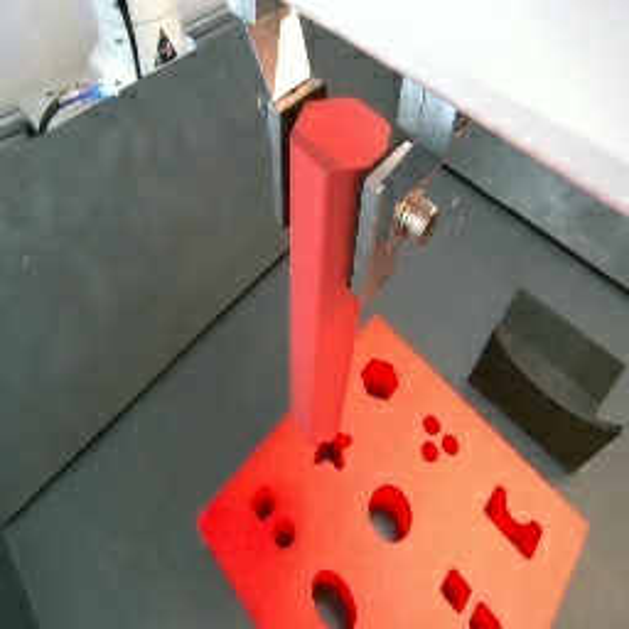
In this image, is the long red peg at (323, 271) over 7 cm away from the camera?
Yes.

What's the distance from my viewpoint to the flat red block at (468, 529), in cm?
31 cm.

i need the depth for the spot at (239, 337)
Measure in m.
0.45 m.

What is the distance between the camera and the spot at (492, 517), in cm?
34 cm.

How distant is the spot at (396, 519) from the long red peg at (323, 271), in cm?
26 cm.

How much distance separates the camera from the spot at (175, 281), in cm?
42 cm.

